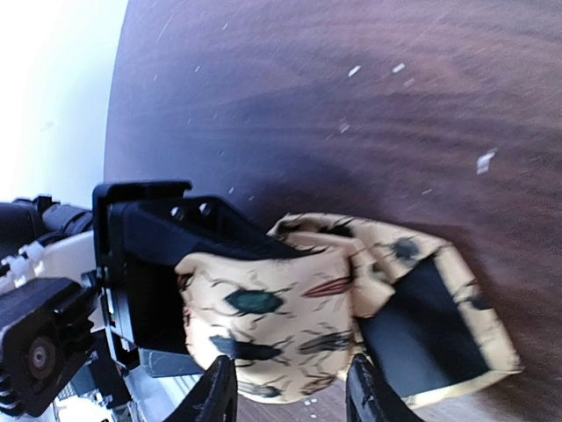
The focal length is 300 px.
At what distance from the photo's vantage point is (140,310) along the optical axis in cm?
12.2

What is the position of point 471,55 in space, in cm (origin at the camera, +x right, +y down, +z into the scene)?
(6.5, -5.3, 8.0)

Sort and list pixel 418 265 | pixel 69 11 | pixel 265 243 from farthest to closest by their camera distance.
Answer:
pixel 69 11, pixel 265 243, pixel 418 265

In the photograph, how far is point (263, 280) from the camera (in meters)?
0.099

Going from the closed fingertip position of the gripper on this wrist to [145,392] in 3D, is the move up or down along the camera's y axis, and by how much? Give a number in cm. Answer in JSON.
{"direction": "down", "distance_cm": 33.7}

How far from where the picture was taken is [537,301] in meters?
0.069

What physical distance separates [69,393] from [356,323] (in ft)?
3.613

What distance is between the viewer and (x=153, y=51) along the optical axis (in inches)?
12.62

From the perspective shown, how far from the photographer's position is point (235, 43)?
0.598ft

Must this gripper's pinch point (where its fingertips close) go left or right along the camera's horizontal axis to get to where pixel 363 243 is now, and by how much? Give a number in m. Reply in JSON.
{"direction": "right", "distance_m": 0.029}

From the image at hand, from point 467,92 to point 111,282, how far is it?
0.165 m

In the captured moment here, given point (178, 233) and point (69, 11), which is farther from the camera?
point (69, 11)

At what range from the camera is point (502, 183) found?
3.08 inches

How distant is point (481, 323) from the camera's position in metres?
0.079

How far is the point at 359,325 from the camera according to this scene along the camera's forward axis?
11.6cm

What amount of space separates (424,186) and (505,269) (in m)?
0.042

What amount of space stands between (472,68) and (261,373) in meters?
0.133

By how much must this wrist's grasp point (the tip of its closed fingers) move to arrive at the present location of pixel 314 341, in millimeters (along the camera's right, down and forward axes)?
(9, -6, 9)

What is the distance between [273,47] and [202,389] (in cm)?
16.6

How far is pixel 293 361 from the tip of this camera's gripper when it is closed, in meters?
0.009

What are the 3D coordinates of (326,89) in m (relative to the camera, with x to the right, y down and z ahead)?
(0.019, -0.055, 0.130)

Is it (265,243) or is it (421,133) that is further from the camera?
(265,243)

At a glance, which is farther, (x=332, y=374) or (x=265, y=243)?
(x=265, y=243)

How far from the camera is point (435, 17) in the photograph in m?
0.087

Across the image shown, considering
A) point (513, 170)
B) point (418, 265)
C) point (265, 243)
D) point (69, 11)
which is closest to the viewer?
point (513, 170)

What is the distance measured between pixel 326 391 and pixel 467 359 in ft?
0.279

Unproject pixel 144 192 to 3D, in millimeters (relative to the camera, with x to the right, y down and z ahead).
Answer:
(-72, -8, 141)
